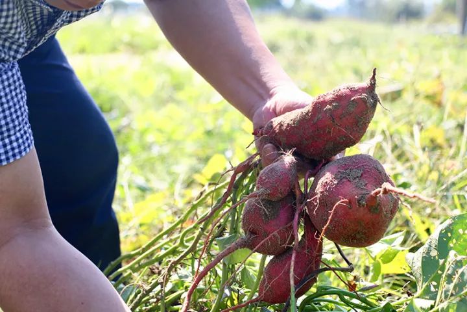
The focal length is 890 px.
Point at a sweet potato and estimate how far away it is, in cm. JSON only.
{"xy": [326, 121], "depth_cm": 98.1}
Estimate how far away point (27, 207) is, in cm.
87.7
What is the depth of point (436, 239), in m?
0.943
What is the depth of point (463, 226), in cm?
93.8
